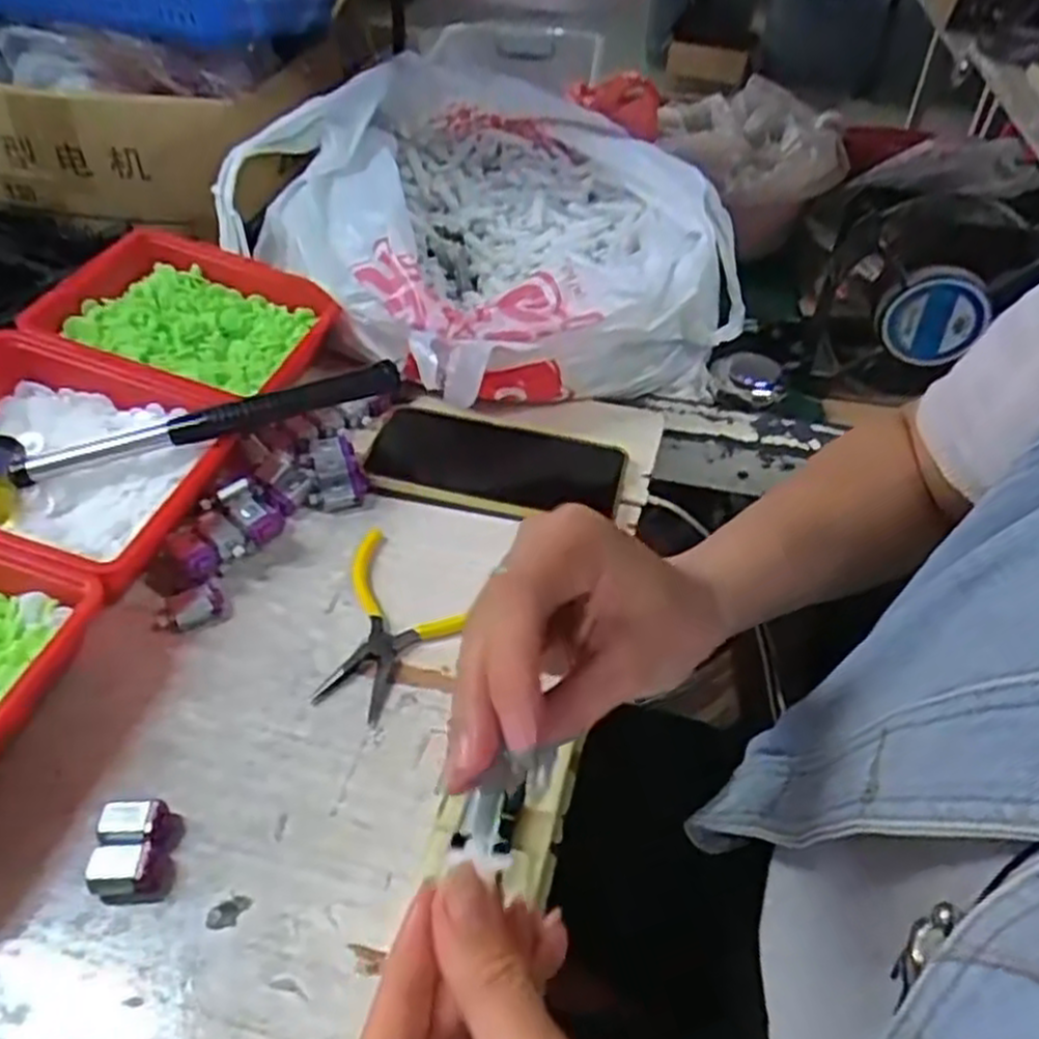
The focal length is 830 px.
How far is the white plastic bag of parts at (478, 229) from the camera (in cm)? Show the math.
Edge pixels: (248, 139), (705, 379)
Actual size ≈ 39.3 cm
Size in pixels = √((705 - 248)² + (379 - 139)²) = 516 px
Distance = focal length · actual size / size in pixels = 830 · 39.3 / 516 = 63.2 cm
